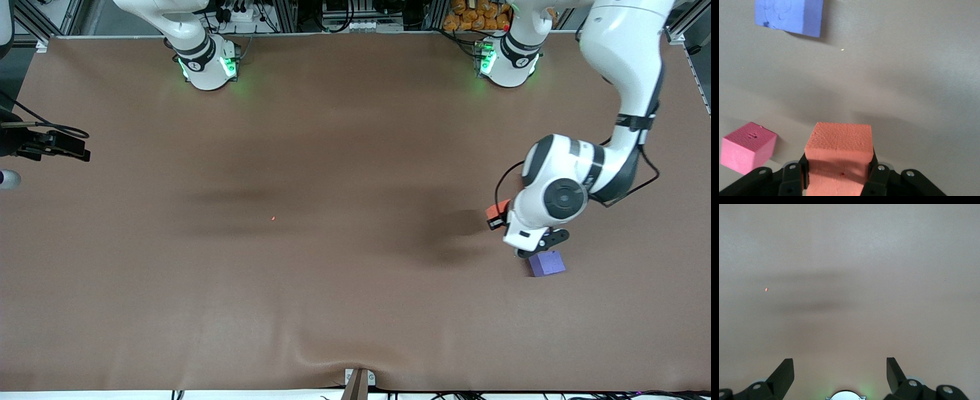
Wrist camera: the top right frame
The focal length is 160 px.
[request] depth from camera for the orange block at (839, 141)
Report lengths in meters.
[reply] 0.141
[request] The purple cube at (787, 16) and the red-pink cube at (747, 147): how much farther off is the second one, in meters?
[reply] 0.078
[request] Depth reading at the point at (928, 62), in meters?
[reply] 0.223
[request] Could you estimate how far the point at (766, 87) is from the camera, in meters?
[reply] 0.280
[request] Is distance camera to the point at (726, 72) smaller than 0.55 meters? Answer yes or no.
[reply] yes
[request] Work out how far the purple cube at (787, 16) is from the orange block at (839, 141). Report lengths in meters.
[reply] 0.151
[request] Quick one: depth of the point at (756, 158), in meters?
[reply] 0.267
[request] Between the point at (795, 62) and the point at (729, 113), which is at greater depth?
[reply] point at (729, 113)
